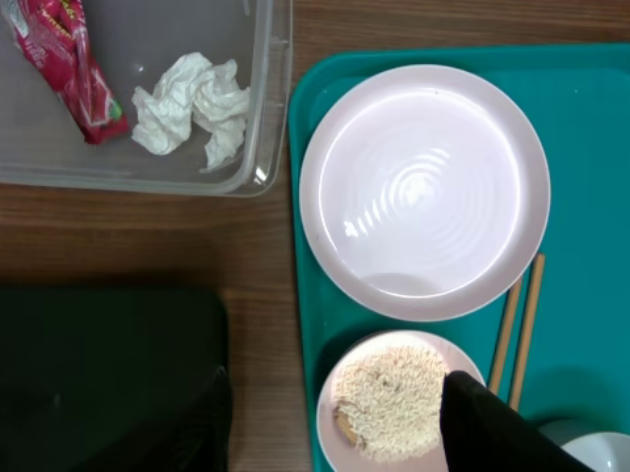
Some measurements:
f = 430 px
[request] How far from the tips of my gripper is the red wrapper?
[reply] ~0.304 m.
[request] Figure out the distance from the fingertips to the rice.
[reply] ~0.240 m.
